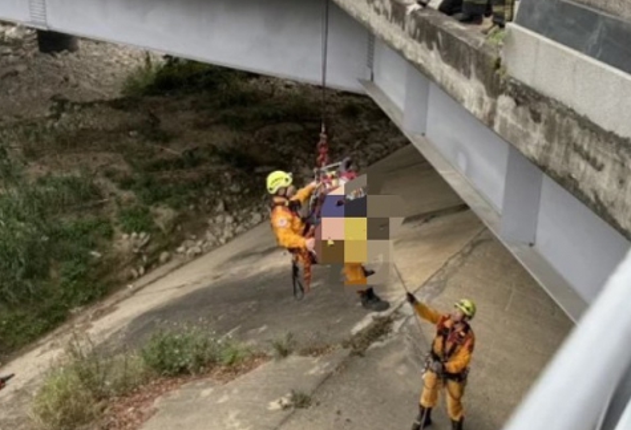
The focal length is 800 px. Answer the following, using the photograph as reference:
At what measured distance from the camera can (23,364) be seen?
11796 millimetres

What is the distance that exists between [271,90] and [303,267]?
1437 centimetres

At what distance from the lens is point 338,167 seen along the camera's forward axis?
8198 mm

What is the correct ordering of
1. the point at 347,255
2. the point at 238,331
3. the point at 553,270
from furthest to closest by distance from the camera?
the point at 238,331 → the point at 347,255 → the point at 553,270

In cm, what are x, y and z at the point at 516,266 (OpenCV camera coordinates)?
(249, 63, 1010)

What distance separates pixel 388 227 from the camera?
7.14 meters

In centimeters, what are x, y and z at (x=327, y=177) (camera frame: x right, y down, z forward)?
(11, -35, 748)

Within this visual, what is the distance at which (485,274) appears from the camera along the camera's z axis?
9.88 meters

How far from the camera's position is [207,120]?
64.2ft

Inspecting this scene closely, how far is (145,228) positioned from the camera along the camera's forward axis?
1496 cm

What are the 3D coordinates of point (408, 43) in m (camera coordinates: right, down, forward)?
(0.87, -1.62, 7.52)

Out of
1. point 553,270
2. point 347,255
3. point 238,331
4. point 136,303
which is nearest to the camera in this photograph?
point 553,270

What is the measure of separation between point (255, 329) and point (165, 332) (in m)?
1.23

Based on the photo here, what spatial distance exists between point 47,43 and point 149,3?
16.0m

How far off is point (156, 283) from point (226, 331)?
357 cm

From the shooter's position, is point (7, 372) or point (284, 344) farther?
point (7, 372)

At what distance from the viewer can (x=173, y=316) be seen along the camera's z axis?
11.6m

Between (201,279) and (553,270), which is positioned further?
(201,279)

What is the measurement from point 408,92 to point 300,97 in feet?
42.2

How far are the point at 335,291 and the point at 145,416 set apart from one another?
3.20 m

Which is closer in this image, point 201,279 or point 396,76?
point 396,76

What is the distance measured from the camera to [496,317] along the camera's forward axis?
9.00 m

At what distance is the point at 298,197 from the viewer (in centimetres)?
769
